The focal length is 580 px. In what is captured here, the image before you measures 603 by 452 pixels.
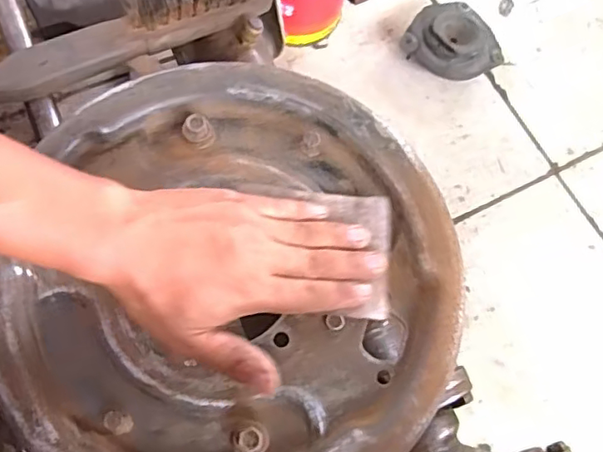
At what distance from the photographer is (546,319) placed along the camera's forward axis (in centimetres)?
77.5

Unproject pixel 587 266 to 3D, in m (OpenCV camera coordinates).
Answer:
(0.381, 0.055, 0.807)

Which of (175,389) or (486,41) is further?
(486,41)

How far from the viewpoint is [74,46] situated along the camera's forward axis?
41.6cm

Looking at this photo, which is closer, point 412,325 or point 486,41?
point 412,325

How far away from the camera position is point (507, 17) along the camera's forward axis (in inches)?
36.83

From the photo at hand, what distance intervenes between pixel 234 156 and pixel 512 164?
569mm

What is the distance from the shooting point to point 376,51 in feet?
2.930

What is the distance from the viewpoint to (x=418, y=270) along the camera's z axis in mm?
376

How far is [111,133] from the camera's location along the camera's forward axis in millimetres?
397

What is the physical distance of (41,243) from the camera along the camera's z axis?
0.948 ft

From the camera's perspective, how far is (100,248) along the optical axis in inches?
11.76

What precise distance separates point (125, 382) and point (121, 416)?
0.085ft

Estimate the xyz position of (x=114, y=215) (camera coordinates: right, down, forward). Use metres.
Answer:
(-0.099, -0.005, 0.301)

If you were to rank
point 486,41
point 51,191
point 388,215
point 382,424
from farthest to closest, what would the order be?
1. point 486,41
2. point 388,215
3. point 382,424
4. point 51,191

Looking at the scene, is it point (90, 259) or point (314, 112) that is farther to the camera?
point (314, 112)

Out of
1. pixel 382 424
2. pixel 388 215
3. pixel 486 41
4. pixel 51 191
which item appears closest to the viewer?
pixel 51 191

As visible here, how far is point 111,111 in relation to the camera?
1.303 feet

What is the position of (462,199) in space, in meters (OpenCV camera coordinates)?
(0.220, -0.036, 0.823)

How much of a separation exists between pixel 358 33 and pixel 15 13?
0.571 metres

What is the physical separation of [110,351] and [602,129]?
2.611 feet

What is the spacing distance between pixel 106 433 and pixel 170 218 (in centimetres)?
13.6

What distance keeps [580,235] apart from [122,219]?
2.309 ft
